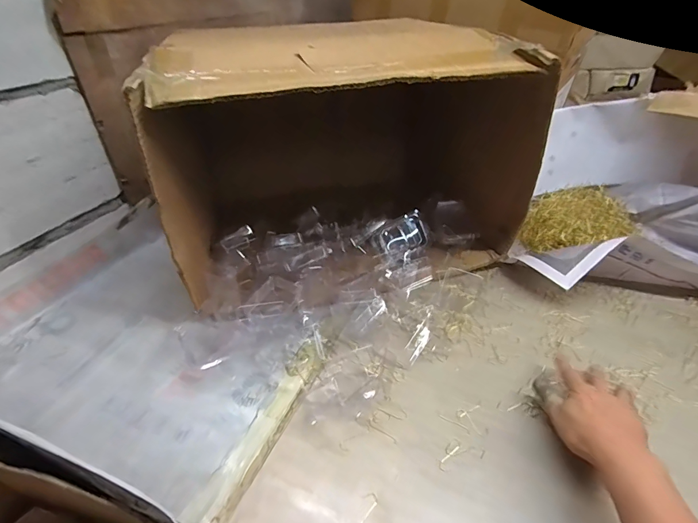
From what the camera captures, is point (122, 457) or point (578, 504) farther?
point (122, 457)

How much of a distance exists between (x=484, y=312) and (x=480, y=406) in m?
0.185

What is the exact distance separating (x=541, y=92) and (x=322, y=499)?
603mm

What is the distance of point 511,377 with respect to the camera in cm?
50.8

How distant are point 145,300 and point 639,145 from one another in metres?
1.005

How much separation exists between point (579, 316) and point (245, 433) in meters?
0.524

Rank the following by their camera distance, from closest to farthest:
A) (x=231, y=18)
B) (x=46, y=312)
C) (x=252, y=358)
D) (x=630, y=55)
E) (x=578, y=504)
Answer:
(x=578, y=504), (x=252, y=358), (x=46, y=312), (x=231, y=18), (x=630, y=55)

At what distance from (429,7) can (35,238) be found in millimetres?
1011

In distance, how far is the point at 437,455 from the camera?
0.423m

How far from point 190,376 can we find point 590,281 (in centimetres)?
68.1

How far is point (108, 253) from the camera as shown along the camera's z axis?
2.446 ft

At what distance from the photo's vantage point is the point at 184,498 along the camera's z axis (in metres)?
0.394

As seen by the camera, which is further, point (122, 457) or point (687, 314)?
point (687, 314)

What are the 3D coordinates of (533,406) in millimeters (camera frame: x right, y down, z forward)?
(228, 179, 465)

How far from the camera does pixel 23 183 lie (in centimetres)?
59.2

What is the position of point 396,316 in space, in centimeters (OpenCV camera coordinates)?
(7.4, 8.6, 58.8)

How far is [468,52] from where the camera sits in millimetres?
571

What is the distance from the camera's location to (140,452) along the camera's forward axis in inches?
17.00

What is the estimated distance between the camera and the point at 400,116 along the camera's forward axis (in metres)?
0.898

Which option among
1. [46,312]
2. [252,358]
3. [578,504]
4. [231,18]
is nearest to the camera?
[578,504]

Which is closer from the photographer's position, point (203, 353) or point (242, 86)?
point (242, 86)

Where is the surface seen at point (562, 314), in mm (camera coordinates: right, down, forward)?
(343, 85, 606)

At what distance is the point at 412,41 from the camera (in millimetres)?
598
